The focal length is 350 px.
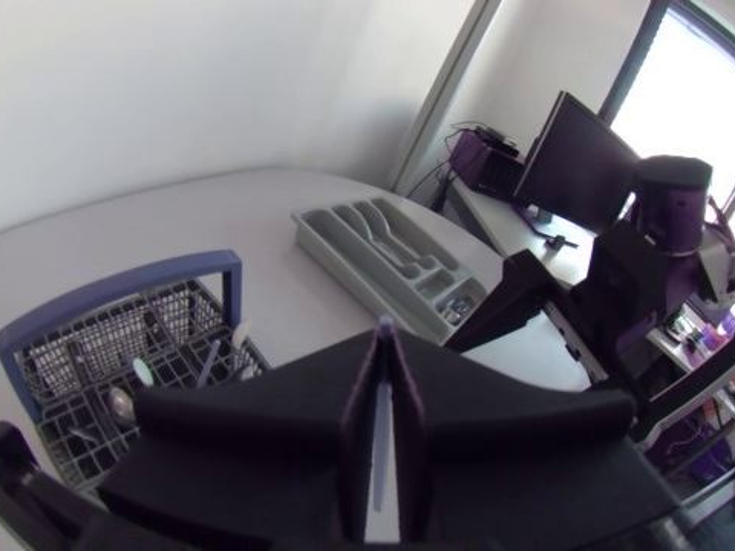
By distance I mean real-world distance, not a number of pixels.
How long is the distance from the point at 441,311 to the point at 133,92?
27.73 inches

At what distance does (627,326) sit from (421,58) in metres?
1.200

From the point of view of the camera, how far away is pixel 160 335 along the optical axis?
282mm

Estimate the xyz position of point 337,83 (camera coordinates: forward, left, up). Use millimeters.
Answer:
(849, 87, 525)

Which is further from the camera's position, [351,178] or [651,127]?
[651,127]

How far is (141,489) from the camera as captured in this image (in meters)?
0.031

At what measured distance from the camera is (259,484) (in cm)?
3.7

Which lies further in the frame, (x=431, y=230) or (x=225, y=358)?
(x=431, y=230)

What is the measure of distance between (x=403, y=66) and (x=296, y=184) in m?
0.585

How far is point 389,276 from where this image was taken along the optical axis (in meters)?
0.625

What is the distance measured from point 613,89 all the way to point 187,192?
2261 mm

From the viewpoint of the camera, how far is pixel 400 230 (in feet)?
2.644

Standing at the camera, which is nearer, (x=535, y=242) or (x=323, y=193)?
(x=323, y=193)

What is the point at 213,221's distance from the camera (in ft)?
2.001

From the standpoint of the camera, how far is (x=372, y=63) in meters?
0.892

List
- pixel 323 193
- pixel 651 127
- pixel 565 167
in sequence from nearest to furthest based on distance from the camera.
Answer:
1. pixel 323 193
2. pixel 565 167
3. pixel 651 127

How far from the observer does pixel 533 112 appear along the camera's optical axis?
1.805 meters

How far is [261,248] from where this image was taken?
604mm

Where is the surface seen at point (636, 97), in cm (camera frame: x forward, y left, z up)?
(147.7, -168.8, 109.2)

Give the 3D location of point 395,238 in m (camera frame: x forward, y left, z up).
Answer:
(0.764, -0.063, 0.083)

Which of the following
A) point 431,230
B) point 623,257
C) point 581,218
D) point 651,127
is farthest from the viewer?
point 651,127

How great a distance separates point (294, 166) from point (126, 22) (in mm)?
650

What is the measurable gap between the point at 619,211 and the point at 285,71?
154.7 centimetres
